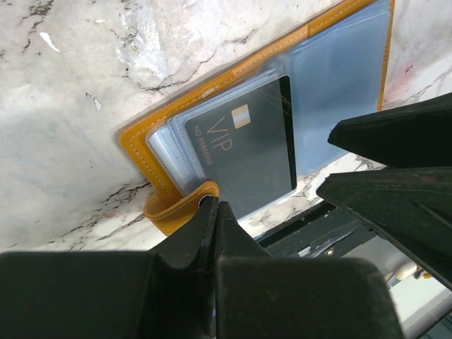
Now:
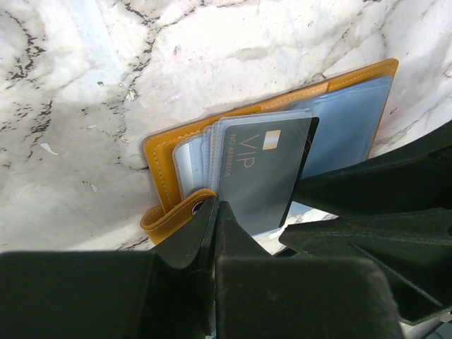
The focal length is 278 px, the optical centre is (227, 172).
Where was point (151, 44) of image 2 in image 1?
out of view
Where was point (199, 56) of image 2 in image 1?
out of view
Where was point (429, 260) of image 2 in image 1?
out of view
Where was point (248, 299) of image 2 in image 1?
on the gripper
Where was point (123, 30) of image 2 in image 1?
out of view
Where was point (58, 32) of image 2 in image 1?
out of view
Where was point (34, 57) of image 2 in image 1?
out of view
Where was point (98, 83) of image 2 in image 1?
out of view
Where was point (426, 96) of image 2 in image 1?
[442, 57]
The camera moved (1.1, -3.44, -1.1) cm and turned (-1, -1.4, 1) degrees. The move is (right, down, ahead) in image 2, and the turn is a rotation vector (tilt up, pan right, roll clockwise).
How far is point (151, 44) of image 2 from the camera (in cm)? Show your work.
In image 1: out of view, so can't triangulate
Depth ~ 9.7 cm
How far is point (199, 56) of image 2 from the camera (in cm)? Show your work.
In image 1: out of view, so can't triangulate
Depth ~ 10.8 cm
